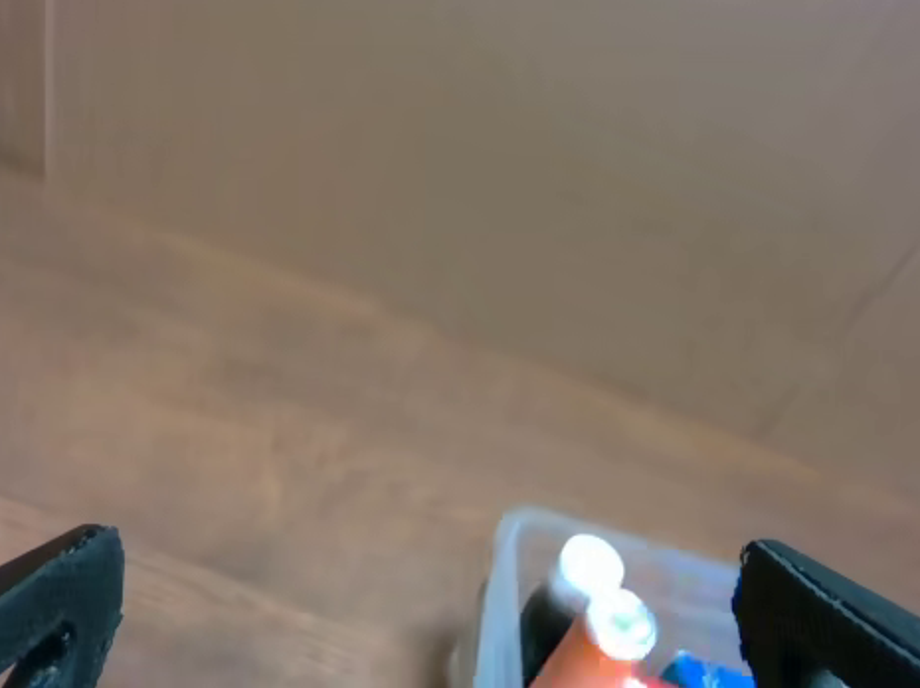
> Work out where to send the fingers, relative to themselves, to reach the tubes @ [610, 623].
Seen from the gripper's frame, the fingertips reach the tubes @ [610, 623] by moving 2.7 inches right, 5.1 inches down and 3.9 inches forward.
